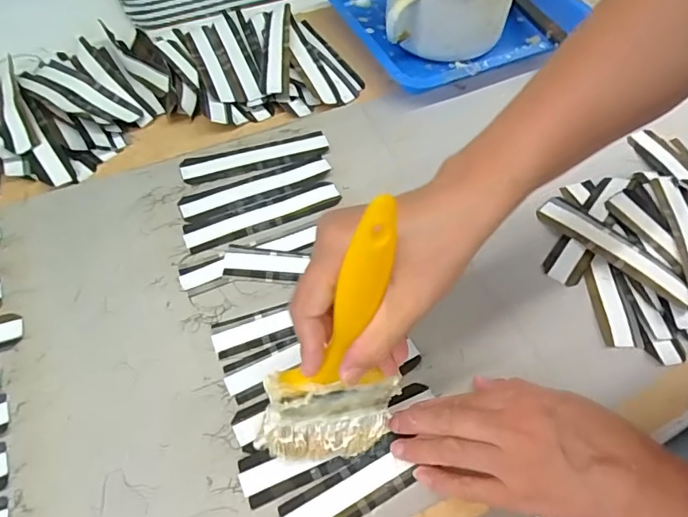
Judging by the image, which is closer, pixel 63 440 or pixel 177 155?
pixel 63 440

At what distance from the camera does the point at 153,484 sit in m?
0.328

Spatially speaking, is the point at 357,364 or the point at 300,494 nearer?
the point at 357,364

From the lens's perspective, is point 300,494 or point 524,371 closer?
point 300,494

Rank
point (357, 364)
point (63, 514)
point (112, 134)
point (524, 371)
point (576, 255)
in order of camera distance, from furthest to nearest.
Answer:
point (112, 134), point (576, 255), point (524, 371), point (63, 514), point (357, 364)

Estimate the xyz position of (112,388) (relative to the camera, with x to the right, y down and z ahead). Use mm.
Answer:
(-162, 91, 361)

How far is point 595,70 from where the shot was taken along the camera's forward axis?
27.4cm

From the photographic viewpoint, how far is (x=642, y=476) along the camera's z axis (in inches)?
11.14

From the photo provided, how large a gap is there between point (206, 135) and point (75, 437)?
0.295 m

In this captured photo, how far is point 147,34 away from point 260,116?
17.9 centimetres

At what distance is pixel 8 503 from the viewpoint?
31.8cm

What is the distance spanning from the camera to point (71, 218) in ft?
1.460

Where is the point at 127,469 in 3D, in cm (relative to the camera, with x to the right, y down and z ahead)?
(-14.0, 13.6, 33.3)

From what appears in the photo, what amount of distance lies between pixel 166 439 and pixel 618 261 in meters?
0.378

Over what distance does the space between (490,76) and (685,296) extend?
0.986 ft

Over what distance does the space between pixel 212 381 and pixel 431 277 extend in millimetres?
195

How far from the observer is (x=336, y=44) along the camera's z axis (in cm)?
59.2

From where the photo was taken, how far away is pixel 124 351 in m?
0.378

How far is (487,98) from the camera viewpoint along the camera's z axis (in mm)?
561

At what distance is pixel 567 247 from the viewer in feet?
1.453

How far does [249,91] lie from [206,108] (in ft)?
0.156

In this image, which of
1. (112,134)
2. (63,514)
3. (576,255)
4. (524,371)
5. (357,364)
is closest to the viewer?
(357,364)

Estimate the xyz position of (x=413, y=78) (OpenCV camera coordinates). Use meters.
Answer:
(0.072, -0.185, 0.532)
